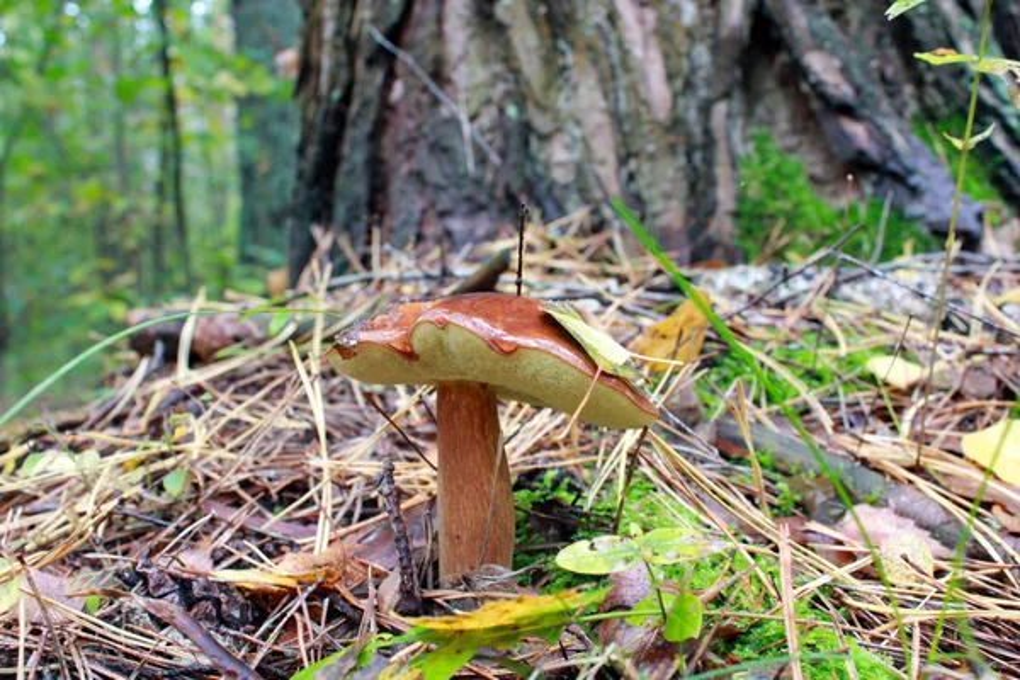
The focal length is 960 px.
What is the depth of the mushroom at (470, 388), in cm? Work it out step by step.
Opposite edges: (382, 312), (511, 565)
True size ≈ 7.5 cm
Apparent size = √((511 − 382)² + (565 − 312)²) = 284 px
Depth = focal length × true size / apparent size = 960 × 7.5 / 284 = 25.4 cm
